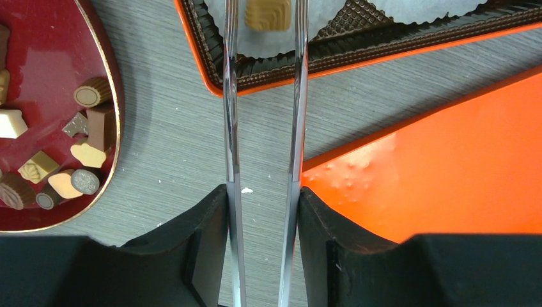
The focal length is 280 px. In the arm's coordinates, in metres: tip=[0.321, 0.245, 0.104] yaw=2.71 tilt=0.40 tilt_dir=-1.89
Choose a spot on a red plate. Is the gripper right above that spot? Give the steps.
Red plate: pixel (61, 54)
Where the gripper would land: (268, 128)
Gap right in the picture ≈ -0.154 m
Gap up in the picture ≈ 0.058 m
Picture right, in the arm's axes = (cos(yaw), sin(yaw)) = (cos(2.71), sin(2.71)) = (-0.908, 0.418)
Picture up, in the arm's axes = (-sin(yaw), cos(yaw)) = (-0.418, -0.908)
Move = gap right × picture right + gap up × picture up = -0.154 × (-0.908, 0.418) + 0.058 × (-0.418, -0.908) = (0.116, -0.117) m
Target = tip + move = (0.321, 0.245) + (0.116, -0.117) = (0.437, 0.128) m
Length of the move = √(0.116² + (-0.117)²) = 0.165 m
Lined up (within 0.02 m)? 0.165 ≥ 0.02, so no
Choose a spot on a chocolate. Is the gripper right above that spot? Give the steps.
Chocolate: pixel (100, 114)
Where the gripper would land: (268, 128)
Gap right in the picture ≈ -0.124 m
Gap up in the picture ≈ 0.018 m
Picture right, in the arm's axes = (cos(yaw), sin(yaw)) = (cos(2.71), sin(2.71)) = (-0.908, 0.418)
Picture up, in the arm's axes = (-sin(yaw), cos(yaw)) = (-0.418, -0.908)
Move = gap right × picture right + gap up × picture up = -0.124 × (-0.908, 0.418) + 0.018 × (-0.418, -0.908) = (0.105, -0.068) m
Target = tip + move = (0.321, 0.245) + (0.105, -0.068) = (0.426, 0.177) m
Length of the move = √(0.105² + (-0.068)²) = 0.125 m
Lined up (within 0.02 m)? 0.125 ≥ 0.02, so no
